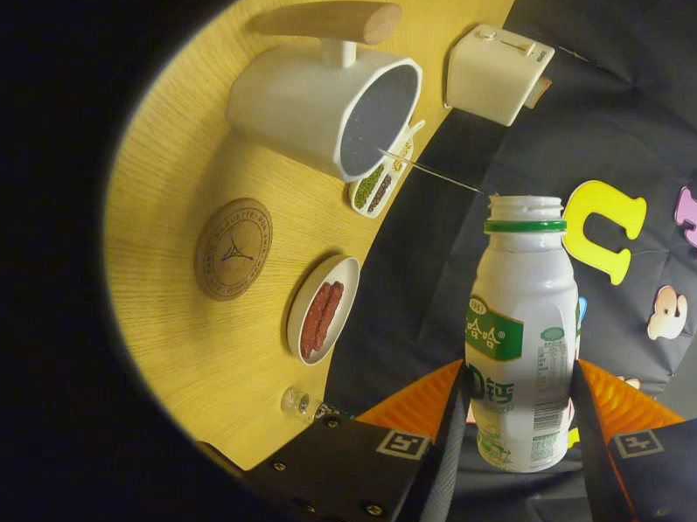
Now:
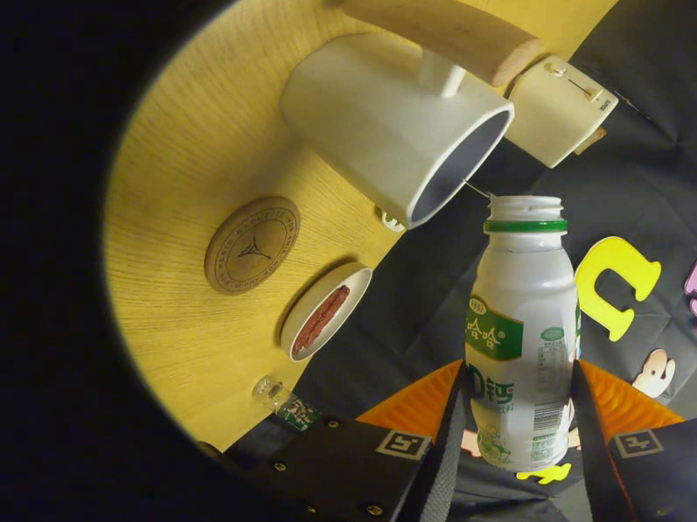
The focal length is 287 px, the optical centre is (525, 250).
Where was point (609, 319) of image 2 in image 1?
[606, 263]
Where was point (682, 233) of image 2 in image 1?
[660, 166]
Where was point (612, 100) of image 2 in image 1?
[548, 51]
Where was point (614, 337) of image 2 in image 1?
[615, 280]
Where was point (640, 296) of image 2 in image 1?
[632, 235]
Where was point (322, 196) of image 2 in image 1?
[285, 192]
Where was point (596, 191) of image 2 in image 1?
[564, 140]
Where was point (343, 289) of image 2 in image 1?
[336, 285]
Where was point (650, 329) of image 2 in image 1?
[650, 266]
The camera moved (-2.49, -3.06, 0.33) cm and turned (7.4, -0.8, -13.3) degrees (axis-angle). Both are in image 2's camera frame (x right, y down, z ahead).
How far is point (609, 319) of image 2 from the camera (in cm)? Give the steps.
In image 1: (606, 263)
Lens distortion: too large to triangulate
Depth by eye ≈ 95.6 cm
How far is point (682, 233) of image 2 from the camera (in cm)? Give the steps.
In image 1: (660, 166)
Lens distortion: too large to triangulate
Depth by eye ≈ 108.0 cm
